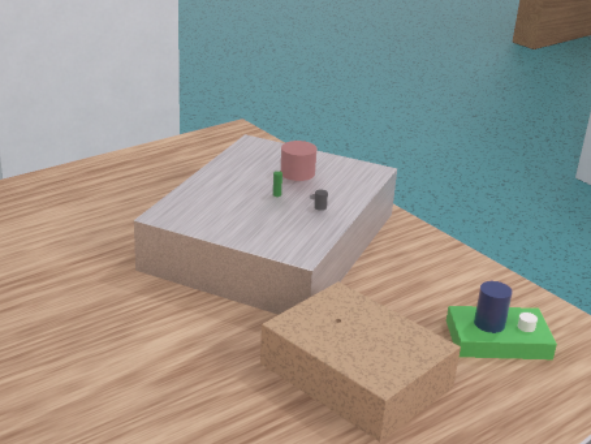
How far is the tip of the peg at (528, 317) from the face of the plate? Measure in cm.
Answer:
0.9 cm
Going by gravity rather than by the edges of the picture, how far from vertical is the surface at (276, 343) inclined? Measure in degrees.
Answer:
1°
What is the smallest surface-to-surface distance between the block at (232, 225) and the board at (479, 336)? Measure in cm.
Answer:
9.9 cm
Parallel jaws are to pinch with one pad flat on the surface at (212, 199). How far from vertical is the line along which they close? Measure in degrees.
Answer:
0°
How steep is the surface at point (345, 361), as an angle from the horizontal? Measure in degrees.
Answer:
0°
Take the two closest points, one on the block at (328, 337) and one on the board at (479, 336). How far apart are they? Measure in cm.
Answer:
3.3 cm
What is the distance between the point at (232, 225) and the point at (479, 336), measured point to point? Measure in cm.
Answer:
22.4 cm
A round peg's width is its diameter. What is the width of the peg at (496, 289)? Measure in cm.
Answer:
2.4 cm
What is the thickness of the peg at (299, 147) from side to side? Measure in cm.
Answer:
3.4 cm
